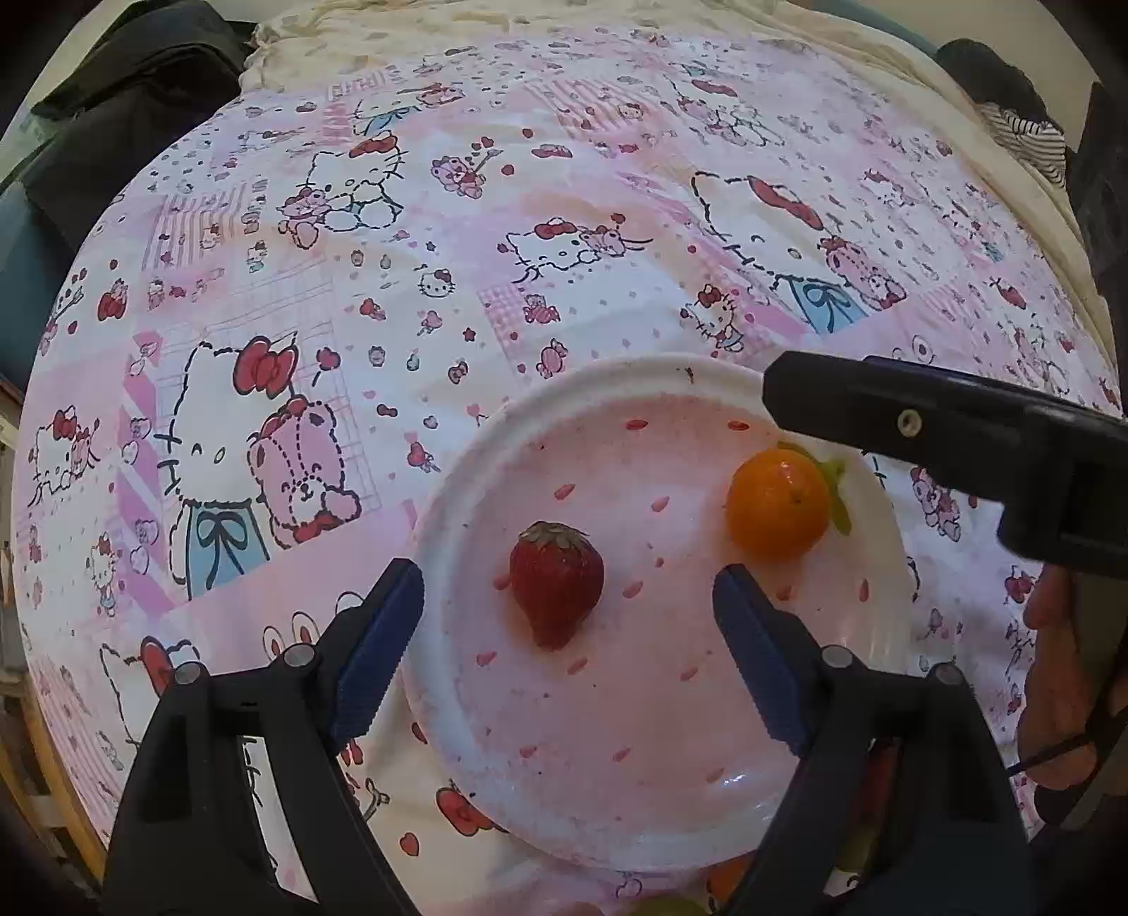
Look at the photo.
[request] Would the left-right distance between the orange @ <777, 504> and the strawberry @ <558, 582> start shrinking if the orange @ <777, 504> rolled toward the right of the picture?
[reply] no
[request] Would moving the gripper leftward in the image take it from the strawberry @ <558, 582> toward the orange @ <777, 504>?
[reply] no
